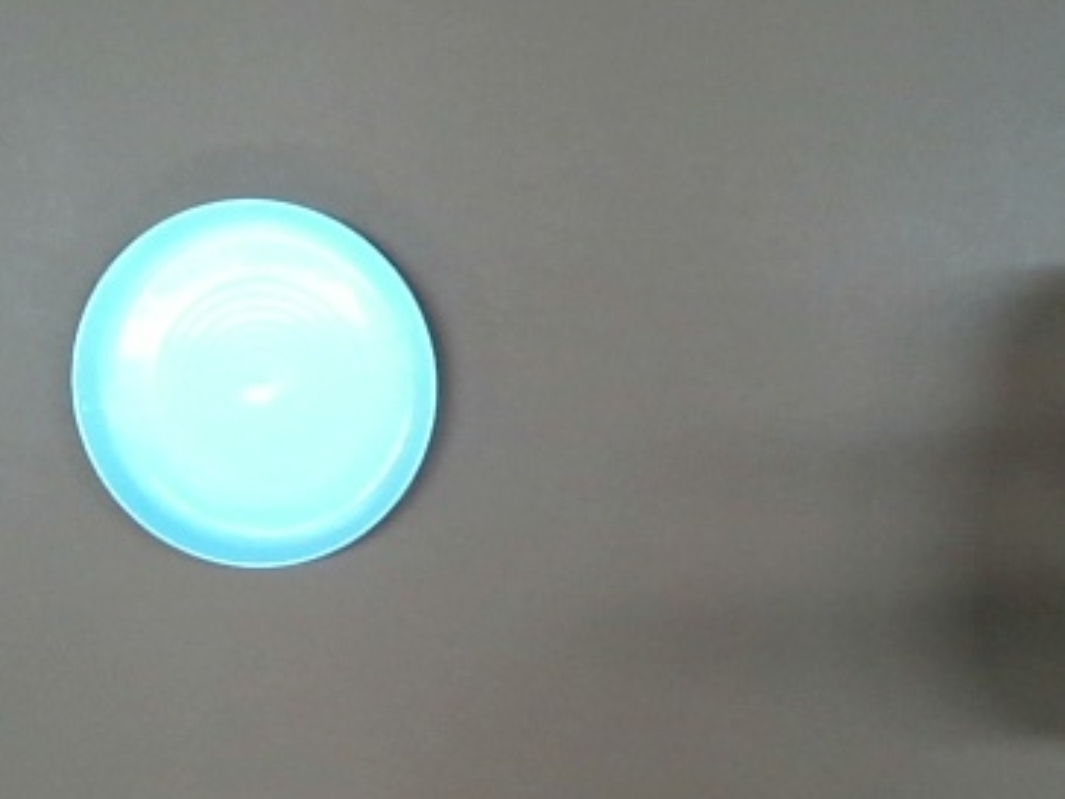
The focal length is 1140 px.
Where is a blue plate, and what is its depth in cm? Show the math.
Location: (250, 355)
Opposite edges: (254, 200), (254, 566)
Size in pixels = 566 − 200 = 366 px
Real size ≈ 18.3 cm
Depth = focal length × real size / size in pixels = 1140 × 18.3 / 366 = 57.0 cm
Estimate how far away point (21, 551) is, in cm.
60.1
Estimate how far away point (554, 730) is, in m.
0.616
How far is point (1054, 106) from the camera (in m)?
0.564
